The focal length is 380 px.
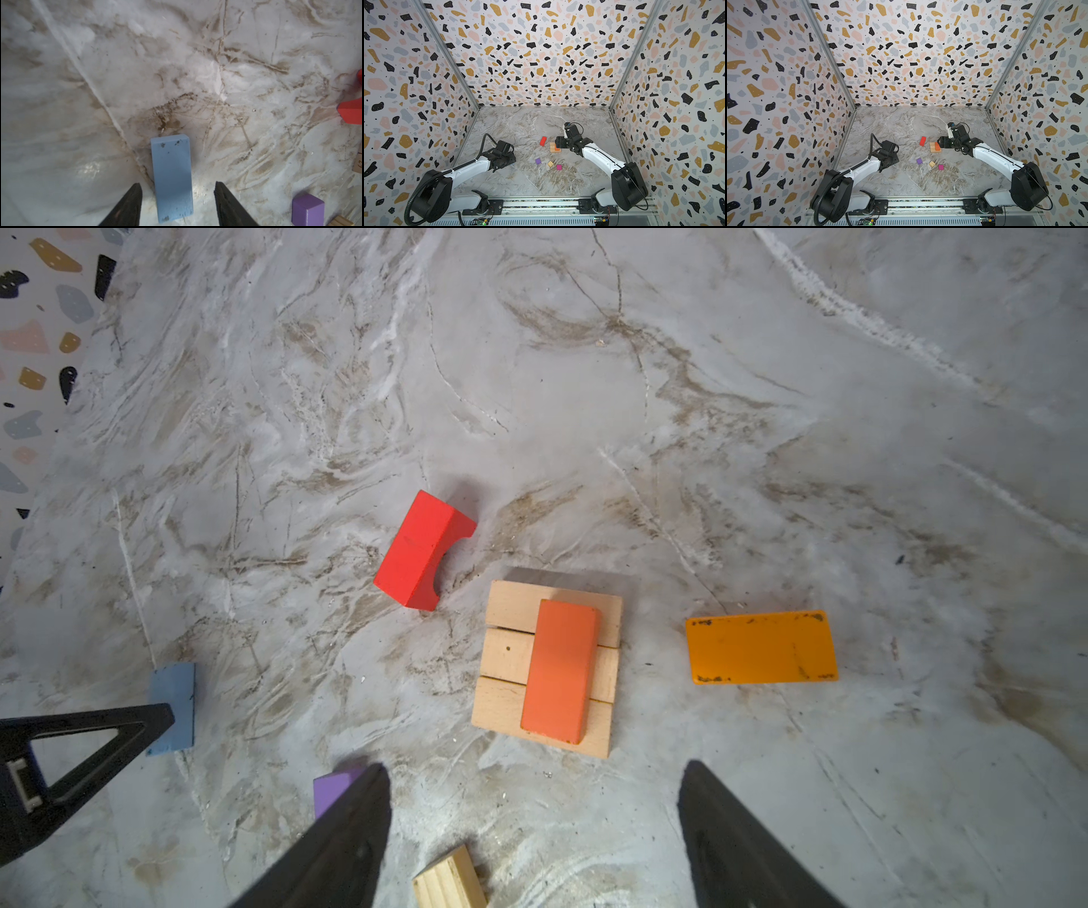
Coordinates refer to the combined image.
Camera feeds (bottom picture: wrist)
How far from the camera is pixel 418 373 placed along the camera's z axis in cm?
28.5

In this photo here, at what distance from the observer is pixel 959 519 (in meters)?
0.169

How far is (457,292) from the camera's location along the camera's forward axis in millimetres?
287

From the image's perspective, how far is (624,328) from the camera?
9.35 inches

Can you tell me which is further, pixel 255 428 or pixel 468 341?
pixel 255 428

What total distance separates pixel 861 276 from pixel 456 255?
265mm

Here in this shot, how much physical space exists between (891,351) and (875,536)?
90 mm

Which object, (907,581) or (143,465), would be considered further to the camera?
(143,465)

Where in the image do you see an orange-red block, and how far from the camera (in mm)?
(559, 668), 185 mm

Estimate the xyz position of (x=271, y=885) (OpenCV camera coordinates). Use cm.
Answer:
(-4.2, 4.8, 6.0)

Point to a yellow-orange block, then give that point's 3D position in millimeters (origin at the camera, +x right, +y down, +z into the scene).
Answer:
(761,647), at (101, 35, 172)

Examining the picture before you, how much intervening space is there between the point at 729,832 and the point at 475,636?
0.177m

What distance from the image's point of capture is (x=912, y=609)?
0.169 meters

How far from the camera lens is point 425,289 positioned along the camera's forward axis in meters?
0.299

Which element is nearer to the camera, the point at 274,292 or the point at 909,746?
the point at 909,746

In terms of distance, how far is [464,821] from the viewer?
0.214 m

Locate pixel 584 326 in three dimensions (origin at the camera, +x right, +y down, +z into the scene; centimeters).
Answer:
(3.1, -14.4, 24.7)

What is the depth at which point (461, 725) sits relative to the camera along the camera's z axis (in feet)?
0.739

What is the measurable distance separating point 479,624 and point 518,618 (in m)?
0.033
